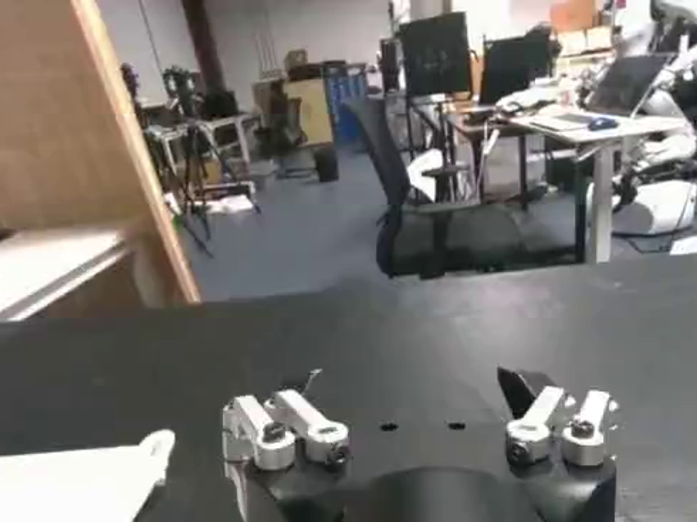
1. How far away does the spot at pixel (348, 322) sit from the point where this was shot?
~0.547 metres
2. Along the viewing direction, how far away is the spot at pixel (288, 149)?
~7.028 metres
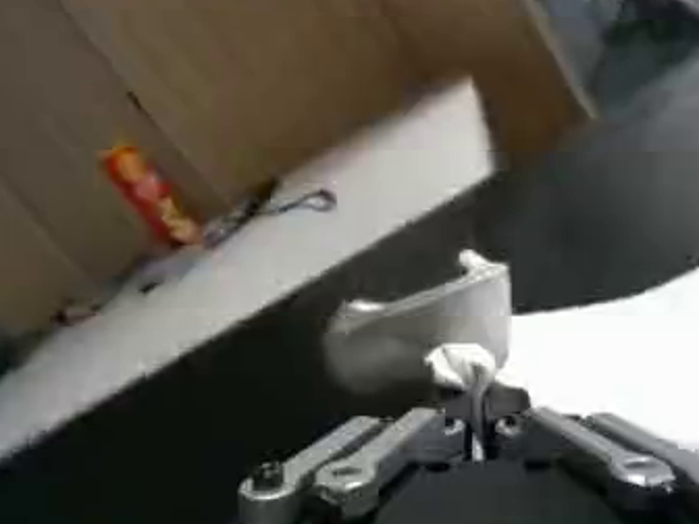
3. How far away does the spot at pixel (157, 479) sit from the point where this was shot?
~0.537 metres
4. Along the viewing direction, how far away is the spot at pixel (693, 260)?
~0.337 metres
